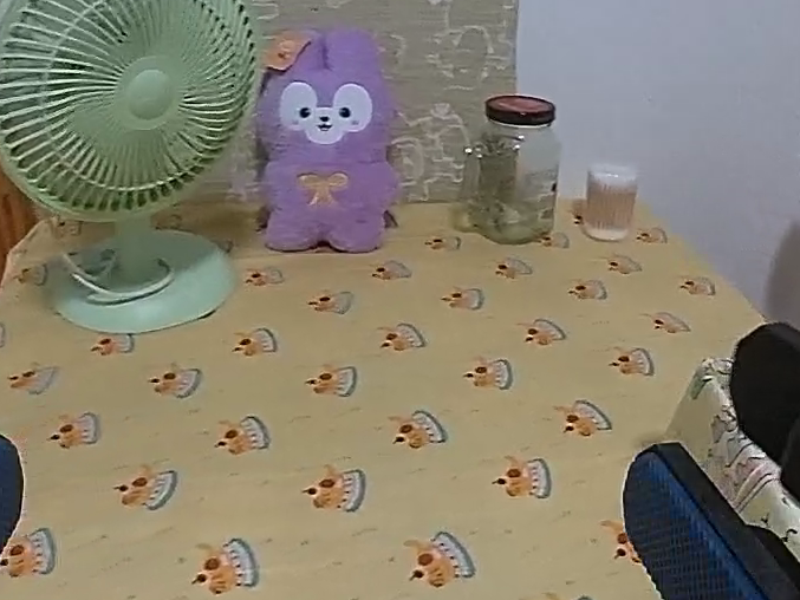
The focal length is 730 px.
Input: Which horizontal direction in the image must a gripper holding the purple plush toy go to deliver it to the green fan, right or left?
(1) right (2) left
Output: 2
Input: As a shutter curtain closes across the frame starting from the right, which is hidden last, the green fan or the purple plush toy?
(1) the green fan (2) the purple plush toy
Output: 1
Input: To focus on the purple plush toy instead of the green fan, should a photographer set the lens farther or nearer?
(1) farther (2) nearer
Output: 1
